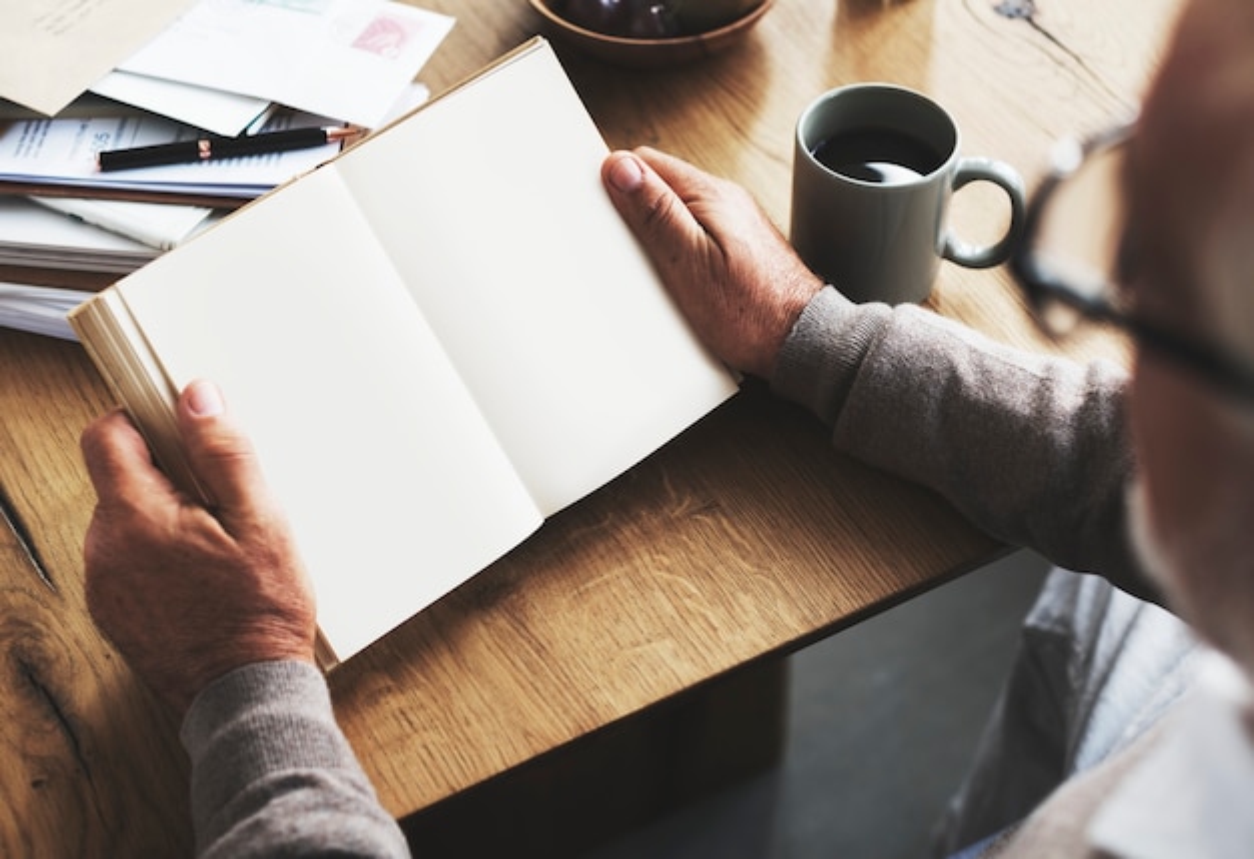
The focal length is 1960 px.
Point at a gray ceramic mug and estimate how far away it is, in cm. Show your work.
Position in the image: (886, 193)
Opposite edges: (814, 103), (970, 267)
Apparent span = sqrt((970 - 814)^2 + (267 - 103)^2) = 226 px
Physical span: about 11.0 cm
Distance = focal length * physical span / apparent span = 1960 * 11.0 / 226 = 95.4 cm
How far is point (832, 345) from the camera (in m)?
0.92
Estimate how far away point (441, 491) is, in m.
0.88
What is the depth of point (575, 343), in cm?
91.5
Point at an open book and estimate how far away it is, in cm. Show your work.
Position in the image: (421, 345)
Opposite edges: (151, 441), (644, 255)
Apparent span = sqrt((644 - 151)^2 + (441 - 255)^2) = 527 px
Physical span: about 23.8 cm
Distance = focal length * physical span / apparent span = 1960 * 23.8 / 527 = 88.5 cm
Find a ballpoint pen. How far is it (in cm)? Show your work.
Position in the image: (221, 147)
Opposite edges: (97, 163), (363, 131)
Apparent span = sqrt((363 - 97)^2 + (163 - 131)^2) = 268 px
Physical span: about 13.5 cm
Distance = focal length * physical span / apparent span = 1960 * 13.5 / 268 = 98.7 cm
